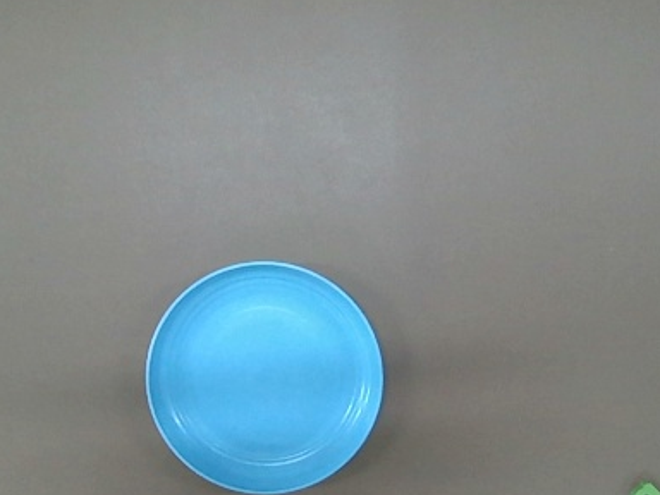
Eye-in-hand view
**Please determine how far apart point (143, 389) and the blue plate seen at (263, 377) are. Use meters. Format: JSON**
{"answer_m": 0.107}

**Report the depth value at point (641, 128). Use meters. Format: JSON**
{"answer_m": 0.579}

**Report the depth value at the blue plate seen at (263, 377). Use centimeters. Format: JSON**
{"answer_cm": 56.5}

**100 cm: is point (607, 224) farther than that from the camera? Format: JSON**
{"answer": false}

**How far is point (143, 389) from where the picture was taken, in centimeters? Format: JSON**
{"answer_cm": 56.7}

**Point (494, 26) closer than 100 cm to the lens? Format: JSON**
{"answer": true}

